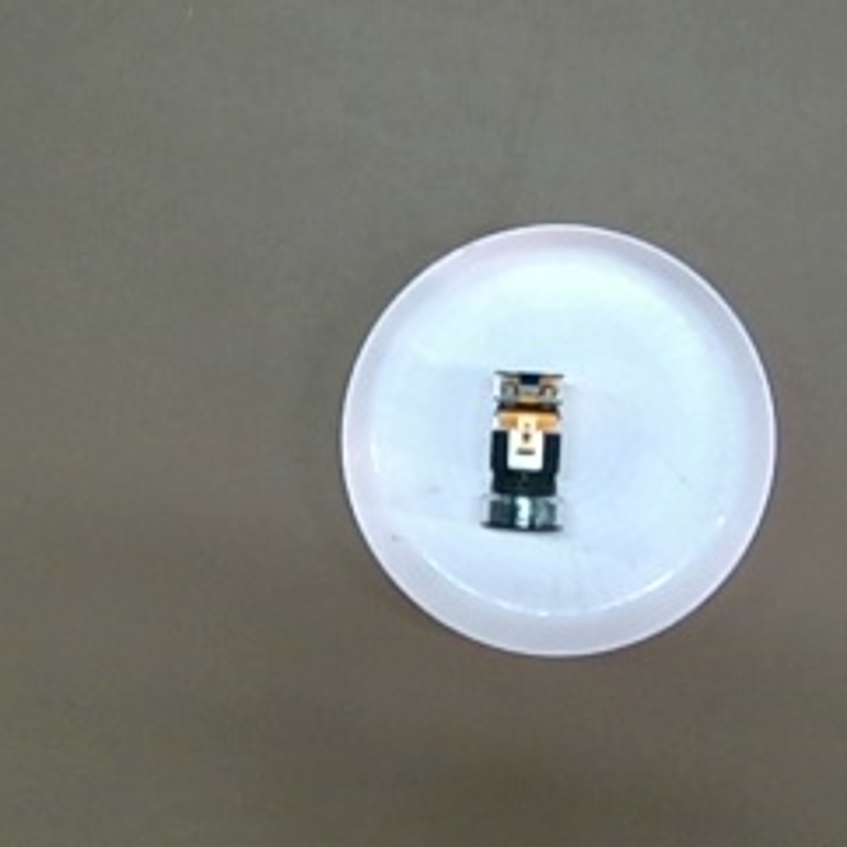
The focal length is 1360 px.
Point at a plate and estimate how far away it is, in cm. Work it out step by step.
Pixel: (666, 390)
Edges: (344, 441), (775, 441)
Apparent size = 775 - 344 = 431 px
Actual size ~ 18.4 cm
Distance = focal length * actual size / apparent size = 1360 * 18.4 / 431 = 58.1 cm
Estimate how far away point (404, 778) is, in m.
0.61
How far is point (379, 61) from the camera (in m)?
0.59
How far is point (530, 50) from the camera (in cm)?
59.0
